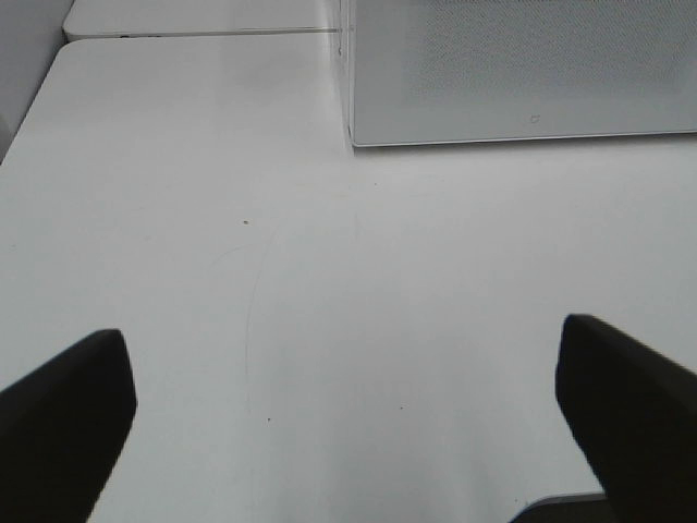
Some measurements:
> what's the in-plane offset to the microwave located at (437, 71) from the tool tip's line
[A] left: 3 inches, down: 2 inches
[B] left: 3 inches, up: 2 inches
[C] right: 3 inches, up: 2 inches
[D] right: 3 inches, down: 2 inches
C
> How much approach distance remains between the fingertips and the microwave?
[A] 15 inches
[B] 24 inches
A
